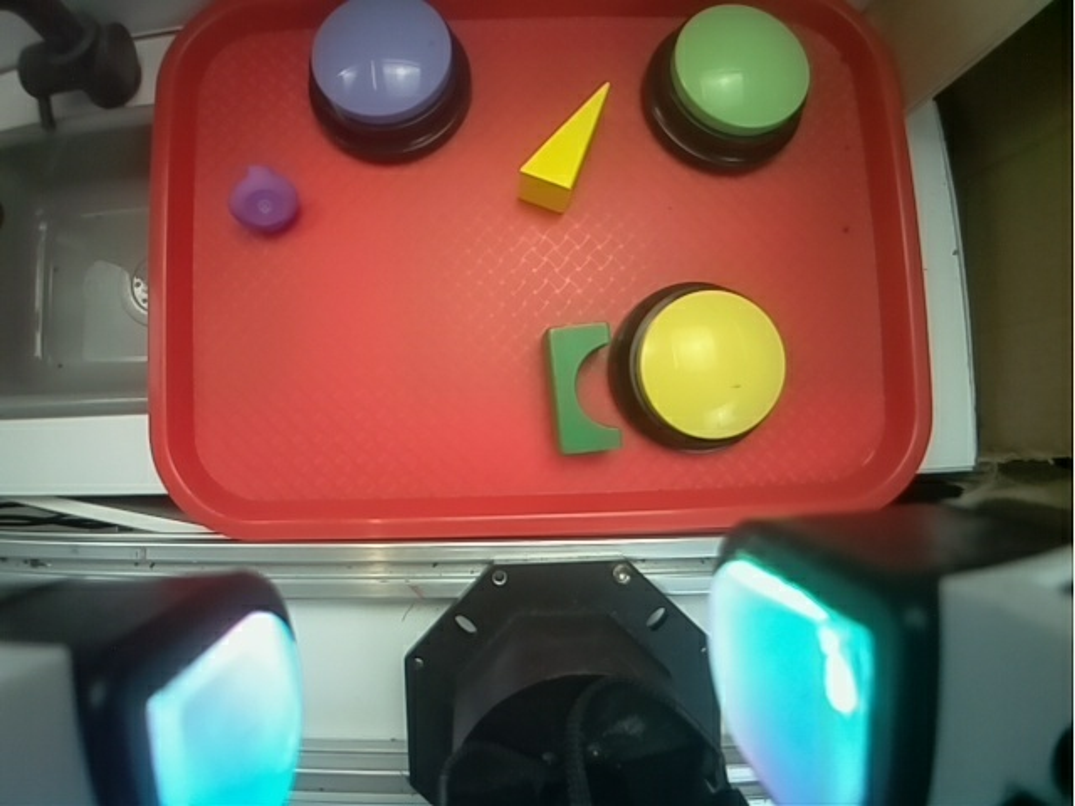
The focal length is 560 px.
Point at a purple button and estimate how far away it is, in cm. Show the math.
Pixel: (388, 64)
Edge pixels: (311, 81), (467, 81)
Span in pixels = 467 - 311 = 156 px
True span ≈ 7.8 cm
Depth = focal length × true span / span in pixels = 560 × 7.8 / 156 = 28.0 cm
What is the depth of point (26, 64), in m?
0.27
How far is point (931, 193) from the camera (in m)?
0.31
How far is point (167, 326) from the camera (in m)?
0.28
